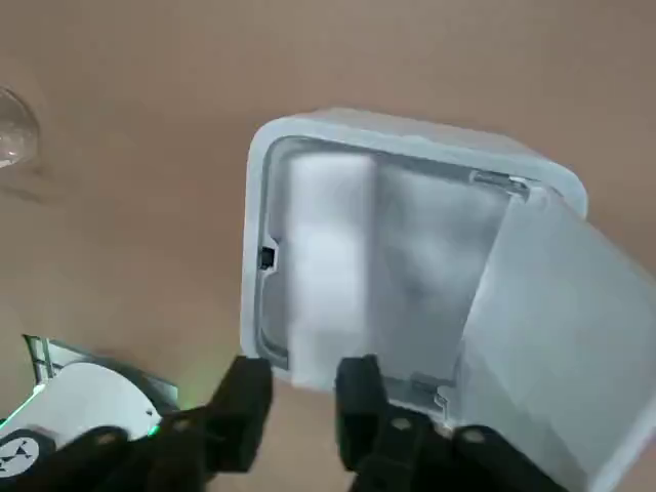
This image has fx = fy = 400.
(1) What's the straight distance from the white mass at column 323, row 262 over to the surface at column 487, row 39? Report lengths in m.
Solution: 0.173
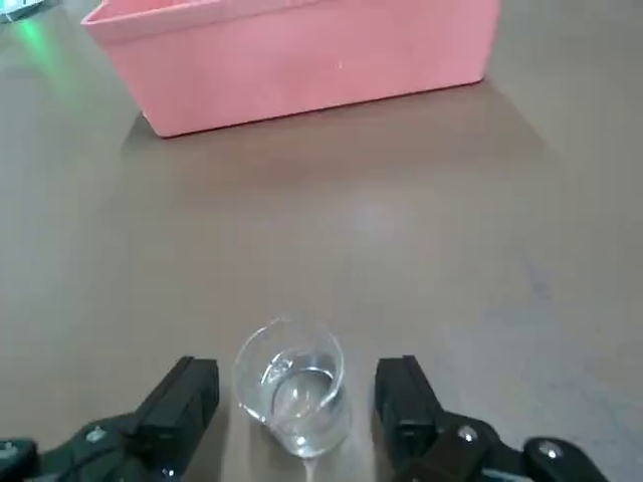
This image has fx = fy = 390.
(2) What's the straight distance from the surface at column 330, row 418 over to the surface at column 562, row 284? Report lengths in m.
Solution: 0.132
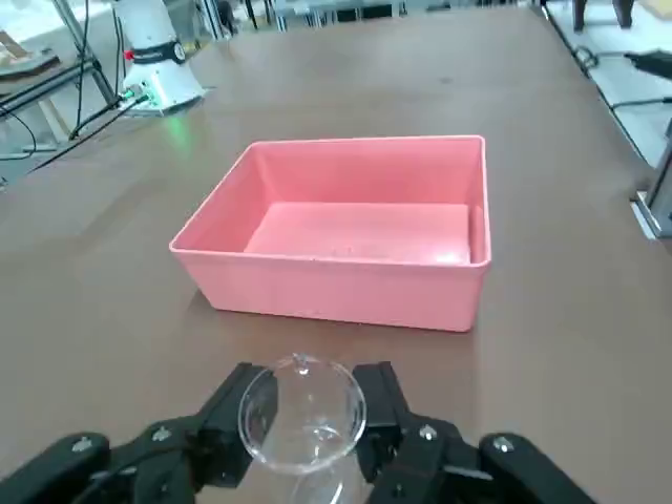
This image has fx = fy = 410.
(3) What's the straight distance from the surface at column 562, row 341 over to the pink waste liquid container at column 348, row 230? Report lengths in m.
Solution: 0.293
